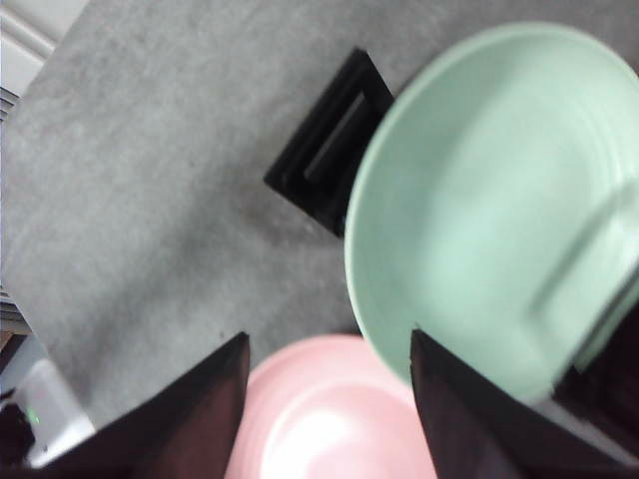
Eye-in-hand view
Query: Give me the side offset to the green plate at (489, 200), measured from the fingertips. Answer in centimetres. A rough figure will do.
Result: Looks like 9 cm right.
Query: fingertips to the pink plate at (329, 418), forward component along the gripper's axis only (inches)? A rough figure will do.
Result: 6 in.
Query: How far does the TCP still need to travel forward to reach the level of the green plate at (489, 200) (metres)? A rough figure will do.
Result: Approx. 0.14 m.
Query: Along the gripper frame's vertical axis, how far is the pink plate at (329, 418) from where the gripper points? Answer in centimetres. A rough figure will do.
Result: Move 17 cm down.
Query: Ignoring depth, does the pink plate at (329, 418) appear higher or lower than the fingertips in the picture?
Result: In the picture, the pink plate at (329, 418) appears lower than the fingertips.
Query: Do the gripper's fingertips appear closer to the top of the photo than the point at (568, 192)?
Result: No.
